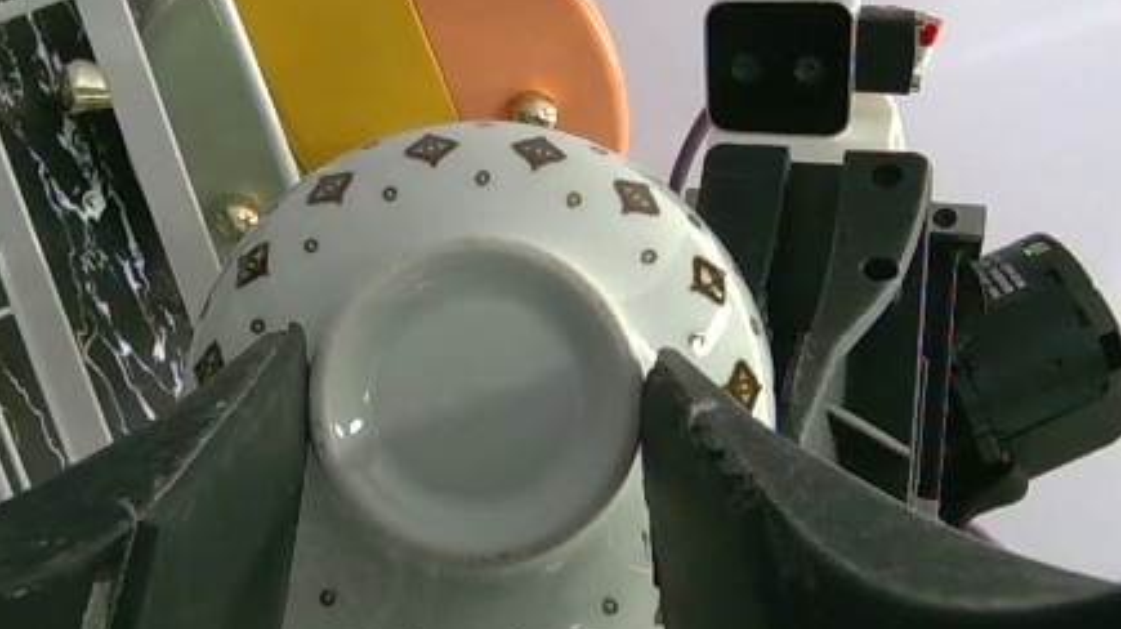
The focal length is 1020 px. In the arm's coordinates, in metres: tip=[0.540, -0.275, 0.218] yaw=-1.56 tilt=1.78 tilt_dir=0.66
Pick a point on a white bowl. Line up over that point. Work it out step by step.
White bowl: at (485, 277)
Where the gripper would land: (474, 367)
Offset right in the image: about -0.011 m
Offset up in the image: about 0.002 m
Image right, in the arm's axes = (cos(yaw), sin(yaw)) = (cos(-1.56), sin(-1.56)) = (0.011, -1.000)
Image up, in the arm's axes = (-sin(yaw), cos(yaw)) = (1.000, 0.011)
Move = offset right * image right + offset up * image up = -0.011 * (0.011, -1.000) + 0.002 * (1.000, 0.011) = (0.002, 0.011) m
Goal = tip + move = (0.540, -0.275) + (0.002, 0.011) = (0.542, -0.264) m
Distance to move = sqrt(0.002^2 + 0.011^2) = 0.011 m
Lined up to begin with (within 0.02 m)? 0.011 < 0.02, so yes
